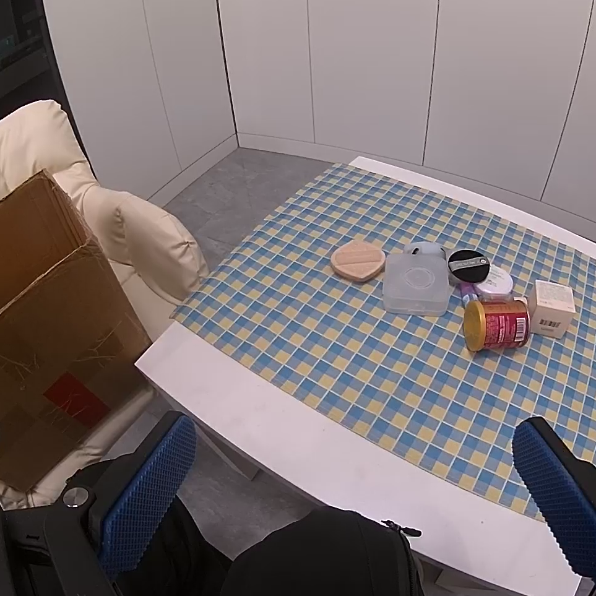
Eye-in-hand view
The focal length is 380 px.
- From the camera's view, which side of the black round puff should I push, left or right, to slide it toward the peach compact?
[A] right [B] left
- [A]
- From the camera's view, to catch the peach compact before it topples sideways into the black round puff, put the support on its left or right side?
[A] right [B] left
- [A]
